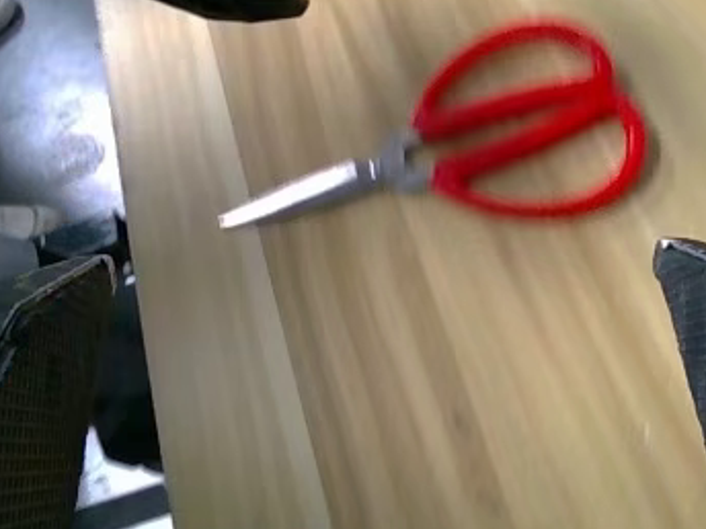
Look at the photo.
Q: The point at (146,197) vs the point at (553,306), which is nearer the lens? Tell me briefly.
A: The closer one is the point at (553,306).
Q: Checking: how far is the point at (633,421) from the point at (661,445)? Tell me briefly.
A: Around 1.1 centimetres, point to point.
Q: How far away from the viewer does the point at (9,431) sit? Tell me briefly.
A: It's 7.0 centimetres away.
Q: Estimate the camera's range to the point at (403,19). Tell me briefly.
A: 35.8 centimetres.
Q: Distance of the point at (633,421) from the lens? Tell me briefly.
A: It's about 26.9 centimetres away.
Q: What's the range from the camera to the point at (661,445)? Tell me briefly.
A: About 26.4 centimetres.
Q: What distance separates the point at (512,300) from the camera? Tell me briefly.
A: Estimated at 29.5 centimetres.
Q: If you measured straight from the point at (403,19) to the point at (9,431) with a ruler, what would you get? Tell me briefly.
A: They're about 31.7 centimetres apart.
